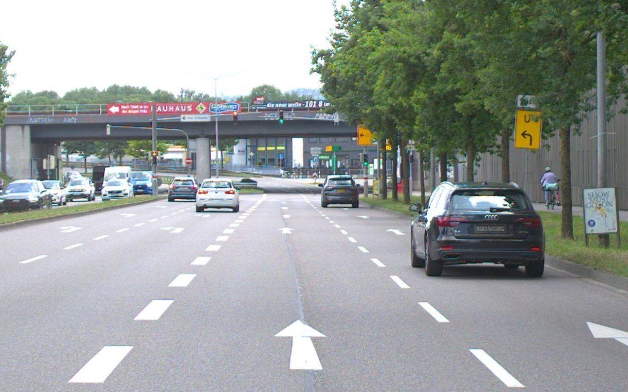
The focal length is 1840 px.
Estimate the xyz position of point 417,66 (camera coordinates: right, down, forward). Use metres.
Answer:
(3.37, -4.18, 59.59)

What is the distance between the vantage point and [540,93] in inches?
1674

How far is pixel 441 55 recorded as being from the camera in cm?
5936

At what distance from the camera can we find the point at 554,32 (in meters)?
41.1

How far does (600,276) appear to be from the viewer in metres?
27.9

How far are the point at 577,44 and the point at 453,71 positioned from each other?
18.4 meters

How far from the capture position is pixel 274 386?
13.1 meters

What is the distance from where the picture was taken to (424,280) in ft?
87.2

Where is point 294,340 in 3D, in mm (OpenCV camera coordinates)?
(-171, 1298, 16578)

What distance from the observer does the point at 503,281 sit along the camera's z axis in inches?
1037

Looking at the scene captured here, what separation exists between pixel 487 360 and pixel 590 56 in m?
25.8

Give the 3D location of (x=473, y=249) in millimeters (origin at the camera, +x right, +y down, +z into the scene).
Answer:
(2261, 758, 26179)

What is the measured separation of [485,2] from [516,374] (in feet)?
90.2

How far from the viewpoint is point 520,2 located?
128ft

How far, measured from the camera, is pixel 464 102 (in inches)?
2379
